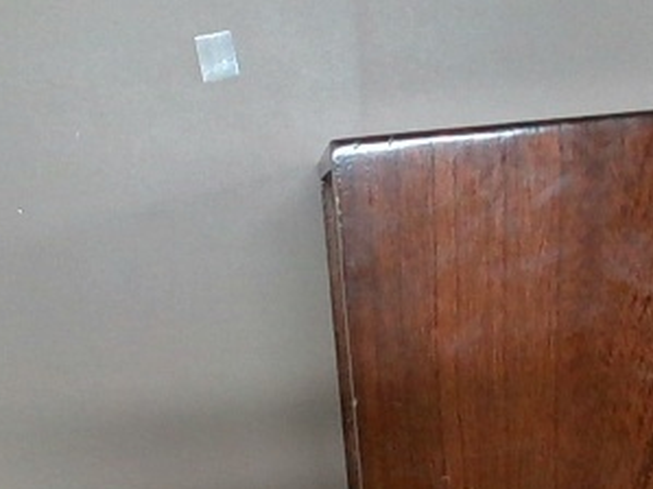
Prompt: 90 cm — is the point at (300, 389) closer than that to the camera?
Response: yes

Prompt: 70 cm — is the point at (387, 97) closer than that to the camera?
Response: yes

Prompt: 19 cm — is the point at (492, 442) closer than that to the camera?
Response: no

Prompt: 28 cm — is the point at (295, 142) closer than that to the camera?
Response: no

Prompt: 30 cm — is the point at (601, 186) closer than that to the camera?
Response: no

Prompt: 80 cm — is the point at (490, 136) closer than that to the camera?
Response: yes

